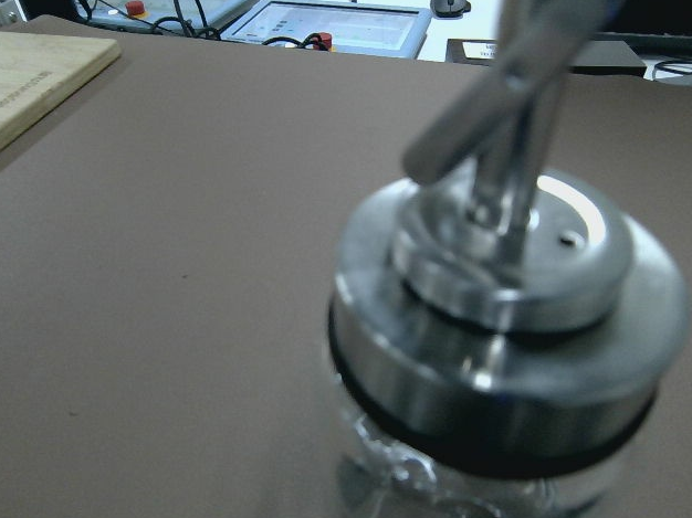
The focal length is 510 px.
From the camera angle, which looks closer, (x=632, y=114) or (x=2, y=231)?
(x=2, y=231)

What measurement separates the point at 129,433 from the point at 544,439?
177mm

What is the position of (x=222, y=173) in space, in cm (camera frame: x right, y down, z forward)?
(-9.2, -6.4, 38.2)

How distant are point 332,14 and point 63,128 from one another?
0.542 m

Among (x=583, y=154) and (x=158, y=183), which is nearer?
(x=158, y=183)

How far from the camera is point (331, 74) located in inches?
19.90

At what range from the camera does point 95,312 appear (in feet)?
0.935

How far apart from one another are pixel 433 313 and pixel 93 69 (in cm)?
46.6

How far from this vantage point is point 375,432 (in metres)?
0.223

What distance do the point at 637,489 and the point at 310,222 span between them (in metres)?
0.229

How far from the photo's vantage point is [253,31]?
0.788 m

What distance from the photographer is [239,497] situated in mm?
212

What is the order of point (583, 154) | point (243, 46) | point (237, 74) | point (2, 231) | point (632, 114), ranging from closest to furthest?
point (2, 231), point (583, 154), point (632, 114), point (237, 74), point (243, 46)

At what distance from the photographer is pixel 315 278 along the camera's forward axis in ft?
0.993

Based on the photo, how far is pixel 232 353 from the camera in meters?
0.264

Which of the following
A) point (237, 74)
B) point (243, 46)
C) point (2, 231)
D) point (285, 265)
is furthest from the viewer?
point (243, 46)

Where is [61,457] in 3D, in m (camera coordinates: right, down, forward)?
(-0.125, 0.087, 0.224)

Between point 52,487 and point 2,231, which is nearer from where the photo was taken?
point 52,487

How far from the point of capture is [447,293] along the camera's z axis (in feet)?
0.576

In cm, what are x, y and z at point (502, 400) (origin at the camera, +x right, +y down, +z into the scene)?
(5.1, 4.6, 16.6)

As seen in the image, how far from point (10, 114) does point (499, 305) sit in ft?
1.401

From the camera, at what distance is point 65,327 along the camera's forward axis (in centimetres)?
27.7

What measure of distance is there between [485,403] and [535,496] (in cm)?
7.1
